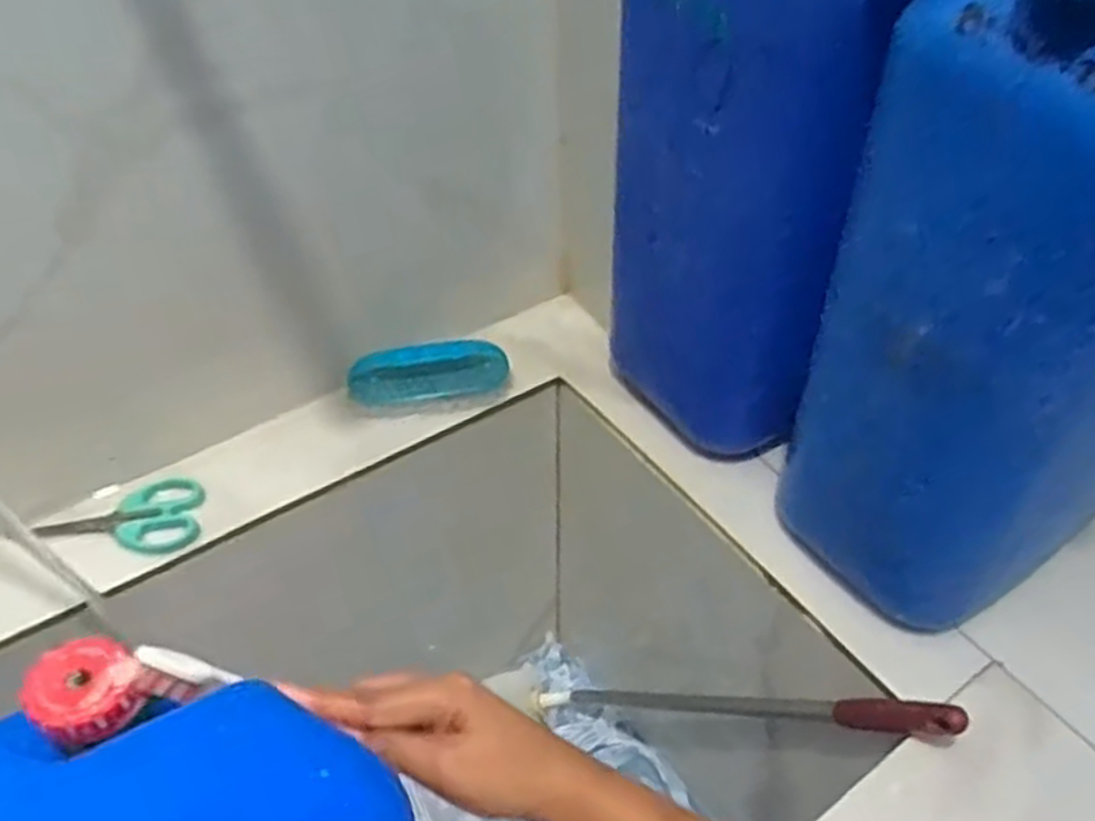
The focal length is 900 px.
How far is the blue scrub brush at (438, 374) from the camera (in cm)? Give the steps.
Opposite edges: (346, 385), (510, 364)
Real size parallel to the image plane ≈ 13.1 cm
Size in pixels = √((510 - 346)² + (385 - 364)²) = 165 px
Distance = focal length · real size / size in pixels = 900 · 13.1 / 165 = 71.5 cm
